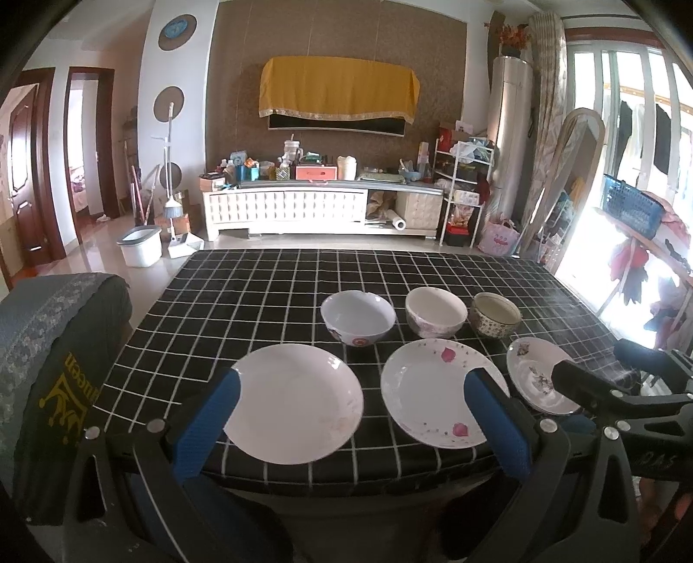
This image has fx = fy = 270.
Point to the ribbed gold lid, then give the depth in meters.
I can't answer that: there isn't a ribbed gold lid in the photo.

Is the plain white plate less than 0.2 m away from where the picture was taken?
Nope

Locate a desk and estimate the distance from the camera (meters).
(x=243, y=299), 0.506 m

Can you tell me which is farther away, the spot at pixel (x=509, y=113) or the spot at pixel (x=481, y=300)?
The spot at pixel (x=509, y=113)

